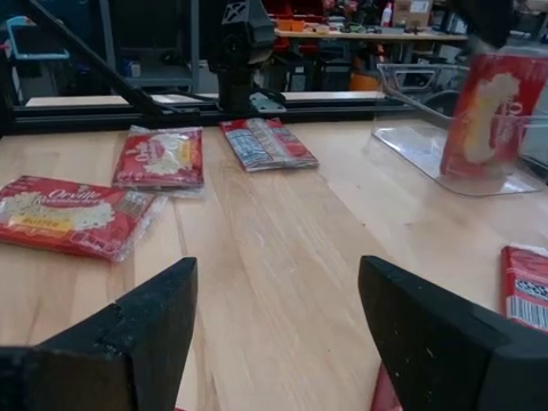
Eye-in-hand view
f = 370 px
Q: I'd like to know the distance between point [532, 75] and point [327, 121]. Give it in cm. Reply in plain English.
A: Looks like 30 centimeters.
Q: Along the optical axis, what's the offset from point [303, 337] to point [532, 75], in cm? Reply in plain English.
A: by 15 centimeters
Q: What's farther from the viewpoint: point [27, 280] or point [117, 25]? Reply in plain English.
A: Point [117, 25] sits farther back.
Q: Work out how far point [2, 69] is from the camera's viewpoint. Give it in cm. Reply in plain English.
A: Close to 46 centimeters.
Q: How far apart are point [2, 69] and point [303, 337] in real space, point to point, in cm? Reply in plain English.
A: About 51 centimeters.
